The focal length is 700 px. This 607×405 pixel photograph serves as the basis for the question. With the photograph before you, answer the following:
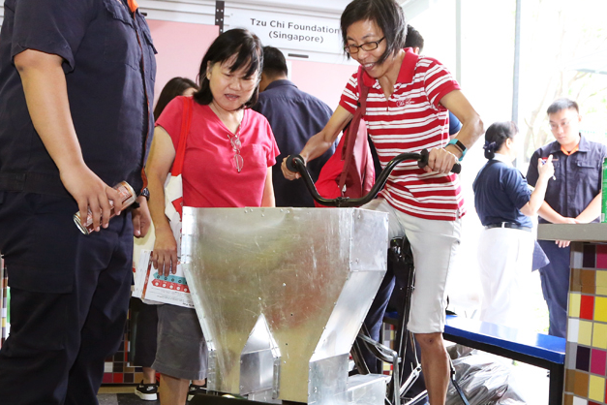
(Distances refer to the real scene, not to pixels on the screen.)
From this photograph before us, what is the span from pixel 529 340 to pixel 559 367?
257 millimetres

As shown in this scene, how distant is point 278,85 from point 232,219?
149cm

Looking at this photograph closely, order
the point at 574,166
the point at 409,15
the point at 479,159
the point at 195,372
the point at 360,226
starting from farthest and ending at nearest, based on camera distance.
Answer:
the point at 409,15
the point at 479,159
the point at 574,166
the point at 195,372
the point at 360,226

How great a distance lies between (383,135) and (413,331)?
2.07 ft

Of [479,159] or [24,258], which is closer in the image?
[24,258]

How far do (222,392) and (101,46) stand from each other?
853 millimetres

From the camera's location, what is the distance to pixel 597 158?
3.96 m

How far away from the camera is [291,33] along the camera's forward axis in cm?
398

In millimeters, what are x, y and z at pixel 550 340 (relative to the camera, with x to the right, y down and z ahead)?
(907, 508, 2489)

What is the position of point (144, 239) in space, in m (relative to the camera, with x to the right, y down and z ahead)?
(-0.50, 0.12, 2.26)

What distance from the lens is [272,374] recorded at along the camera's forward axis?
1.52m

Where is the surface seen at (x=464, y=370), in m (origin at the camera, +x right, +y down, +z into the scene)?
(0.75, 0.78, 3.17)

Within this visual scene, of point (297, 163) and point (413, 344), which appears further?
point (413, 344)

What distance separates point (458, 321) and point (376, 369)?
50cm

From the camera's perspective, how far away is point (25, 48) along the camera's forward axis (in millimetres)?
1567

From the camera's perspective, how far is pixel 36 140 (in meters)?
1.62

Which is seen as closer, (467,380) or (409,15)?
(467,380)

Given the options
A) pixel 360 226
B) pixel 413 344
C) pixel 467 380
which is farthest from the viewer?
pixel 467 380

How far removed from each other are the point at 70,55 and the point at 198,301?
61 cm

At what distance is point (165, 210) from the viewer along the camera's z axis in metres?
2.14

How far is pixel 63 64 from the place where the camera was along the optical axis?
1624mm

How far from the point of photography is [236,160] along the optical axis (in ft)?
7.24

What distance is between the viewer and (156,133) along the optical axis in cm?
216
